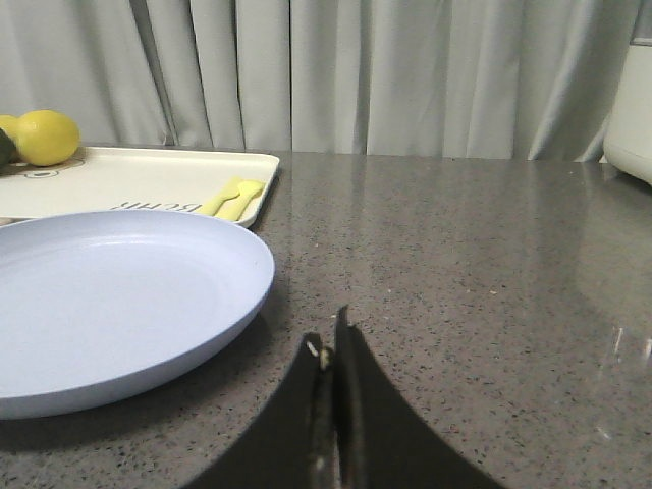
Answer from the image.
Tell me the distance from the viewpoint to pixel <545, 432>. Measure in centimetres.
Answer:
23.1 centimetres.
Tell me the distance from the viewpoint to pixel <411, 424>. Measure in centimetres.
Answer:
7.6 centimetres.
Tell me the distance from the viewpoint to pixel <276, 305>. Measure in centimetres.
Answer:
33.1 centimetres.
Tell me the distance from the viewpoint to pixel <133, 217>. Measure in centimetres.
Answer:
40.0 centimetres.
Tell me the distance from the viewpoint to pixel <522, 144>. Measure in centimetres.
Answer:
73.5 centimetres.
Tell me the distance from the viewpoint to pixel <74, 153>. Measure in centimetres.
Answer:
66.1 centimetres.
